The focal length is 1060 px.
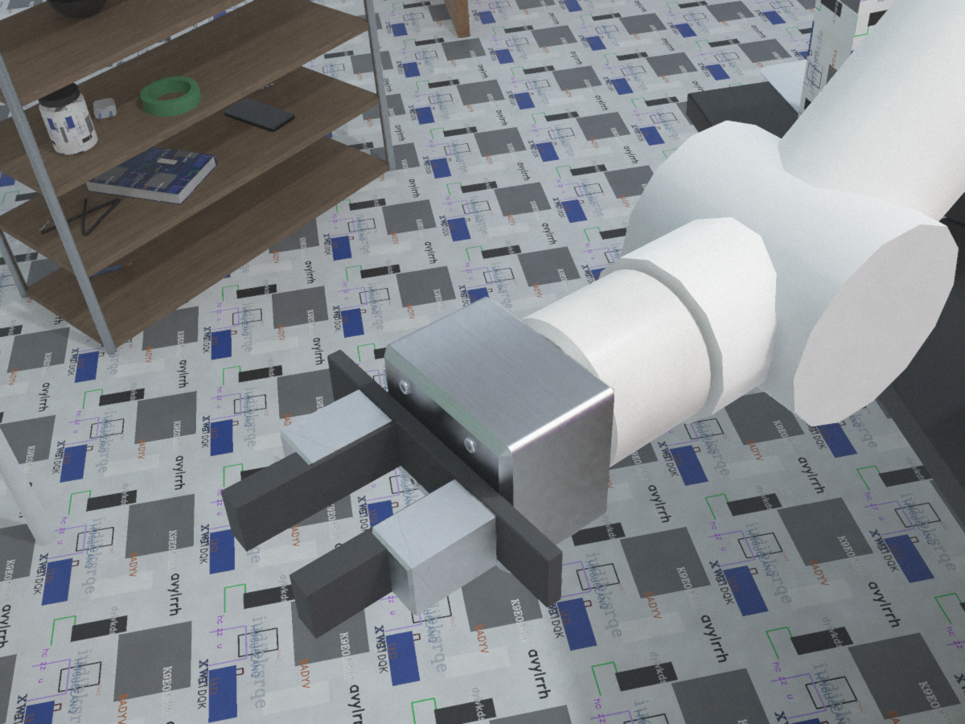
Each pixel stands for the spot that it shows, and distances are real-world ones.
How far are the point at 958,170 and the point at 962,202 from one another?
631 mm

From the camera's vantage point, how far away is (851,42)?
94.7 centimetres

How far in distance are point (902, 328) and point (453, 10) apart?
255.9 centimetres

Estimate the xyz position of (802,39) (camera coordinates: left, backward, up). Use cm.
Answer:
(-79.8, -265.5, 80.4)

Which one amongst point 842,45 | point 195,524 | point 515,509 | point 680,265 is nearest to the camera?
point 515,509

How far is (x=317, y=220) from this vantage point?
86.30 inches

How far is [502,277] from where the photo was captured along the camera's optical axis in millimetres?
2012

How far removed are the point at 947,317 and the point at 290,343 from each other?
1.264 meters

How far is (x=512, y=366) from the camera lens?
0.332m

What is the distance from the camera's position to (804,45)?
263.2 centimetres

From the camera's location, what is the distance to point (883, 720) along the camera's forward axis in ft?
4.291

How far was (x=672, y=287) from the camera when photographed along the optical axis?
14.29 inches

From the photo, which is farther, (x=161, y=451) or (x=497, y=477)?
(x=161, y=451)

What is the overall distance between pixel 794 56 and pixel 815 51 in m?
1.706

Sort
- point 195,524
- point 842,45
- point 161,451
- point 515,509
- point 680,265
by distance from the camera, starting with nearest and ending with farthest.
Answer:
point 515,509
point 680,265
point 842,45
point 195,524
point 161,451

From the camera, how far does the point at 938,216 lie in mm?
395

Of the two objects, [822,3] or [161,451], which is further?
[161,451]

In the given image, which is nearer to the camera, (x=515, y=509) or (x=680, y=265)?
(x=515, y=509)

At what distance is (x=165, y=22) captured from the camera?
1.761 metres

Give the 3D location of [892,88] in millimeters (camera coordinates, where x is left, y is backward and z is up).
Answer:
(-145, -377, 97)

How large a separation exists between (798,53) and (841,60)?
1.761 metres

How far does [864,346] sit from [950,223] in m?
0.656

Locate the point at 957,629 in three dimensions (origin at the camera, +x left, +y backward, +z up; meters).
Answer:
(-0.623, -1.395, -0.351)
